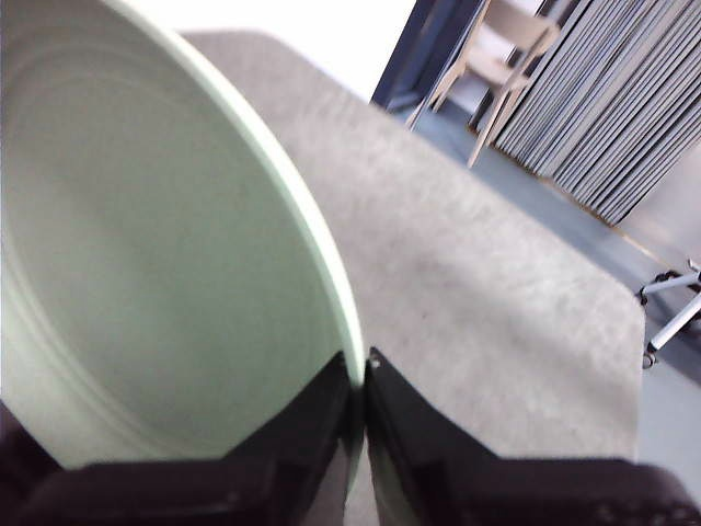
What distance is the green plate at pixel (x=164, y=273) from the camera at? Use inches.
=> 6.4
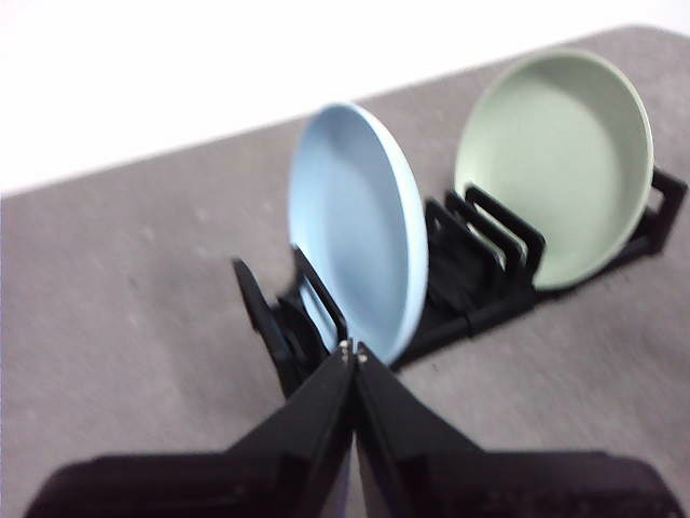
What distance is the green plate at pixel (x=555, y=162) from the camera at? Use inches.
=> 17.8
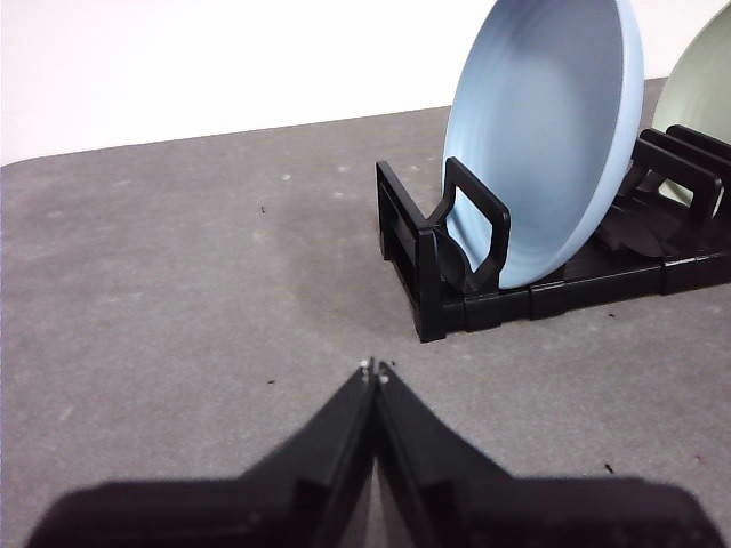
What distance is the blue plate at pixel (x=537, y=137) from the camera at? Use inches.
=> 13.5
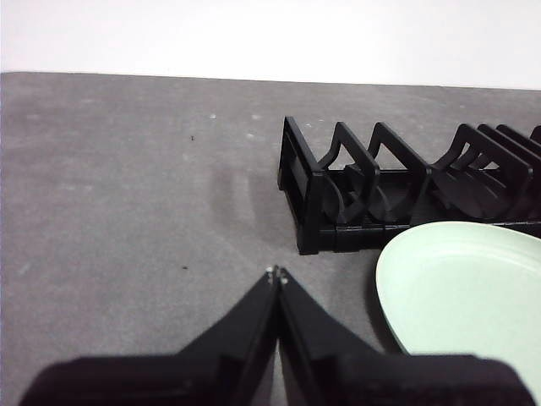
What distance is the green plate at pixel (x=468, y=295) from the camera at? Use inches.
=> 11.9
